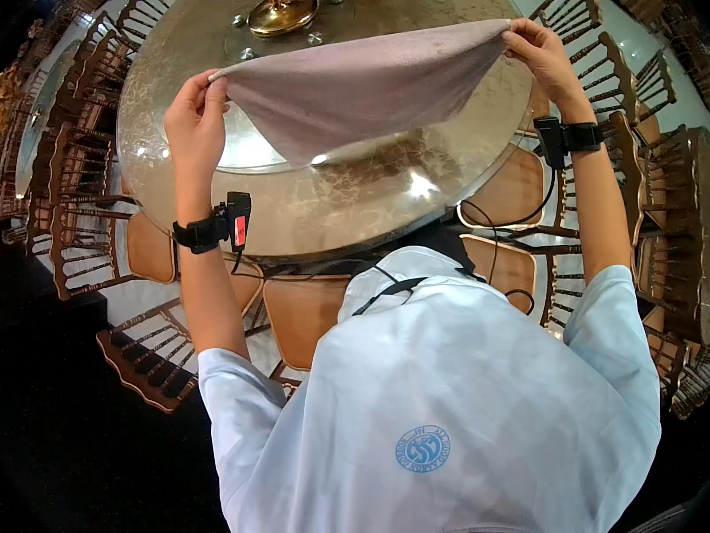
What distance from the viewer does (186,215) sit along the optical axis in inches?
9.39

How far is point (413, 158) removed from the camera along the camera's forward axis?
589mm

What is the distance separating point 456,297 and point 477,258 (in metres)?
0.583

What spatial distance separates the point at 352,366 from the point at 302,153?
37.8 centimetres

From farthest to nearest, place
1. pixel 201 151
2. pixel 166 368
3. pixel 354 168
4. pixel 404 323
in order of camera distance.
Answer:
pixel 166 368 → pixel 354 168 → pixel 404 323 → pixel 201 151

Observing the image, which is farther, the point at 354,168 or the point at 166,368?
the point at 166,368

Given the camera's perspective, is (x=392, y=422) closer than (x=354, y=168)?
Yes

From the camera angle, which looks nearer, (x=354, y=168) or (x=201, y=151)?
(x=201, y=151)

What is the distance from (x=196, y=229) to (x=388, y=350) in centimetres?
24.5

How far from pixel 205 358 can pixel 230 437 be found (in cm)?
10.1

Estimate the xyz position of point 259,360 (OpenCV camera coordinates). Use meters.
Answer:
(-0.499, 0.493, 1.317)

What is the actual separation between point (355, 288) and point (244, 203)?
0.312 meters

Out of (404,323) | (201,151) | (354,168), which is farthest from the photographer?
(354,168)

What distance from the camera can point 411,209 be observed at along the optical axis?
0.594 m

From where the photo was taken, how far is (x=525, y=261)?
89.1cm

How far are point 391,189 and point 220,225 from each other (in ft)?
1.369

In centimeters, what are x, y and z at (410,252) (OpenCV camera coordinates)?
(11.0, -2.7, 53.1)

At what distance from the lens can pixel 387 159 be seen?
59.5 centimetres

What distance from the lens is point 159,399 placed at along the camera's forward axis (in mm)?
563

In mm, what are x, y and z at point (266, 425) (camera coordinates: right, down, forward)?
(-92, 167, 242)

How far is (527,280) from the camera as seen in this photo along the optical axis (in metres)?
0.892

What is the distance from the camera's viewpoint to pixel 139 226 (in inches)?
35.88

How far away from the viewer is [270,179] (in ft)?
2.063
